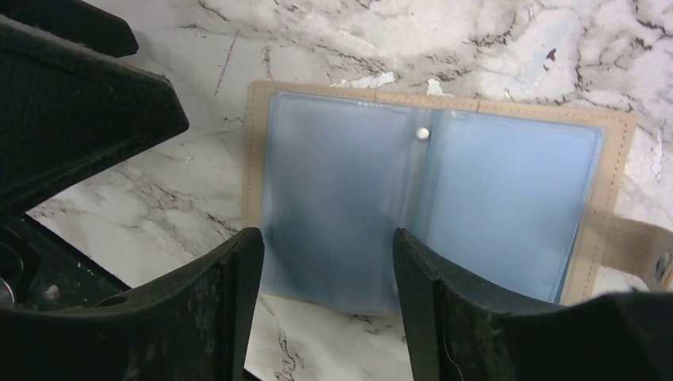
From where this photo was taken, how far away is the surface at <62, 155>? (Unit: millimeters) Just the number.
69
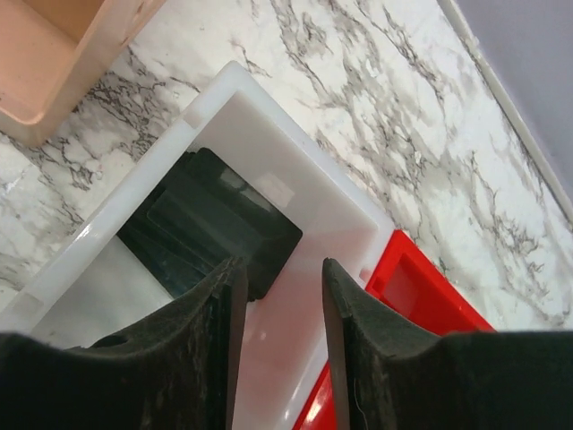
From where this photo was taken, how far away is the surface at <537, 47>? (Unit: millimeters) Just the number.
386
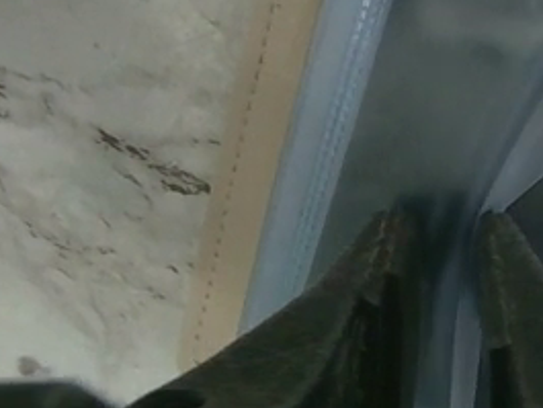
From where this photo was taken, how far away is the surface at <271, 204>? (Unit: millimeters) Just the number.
170
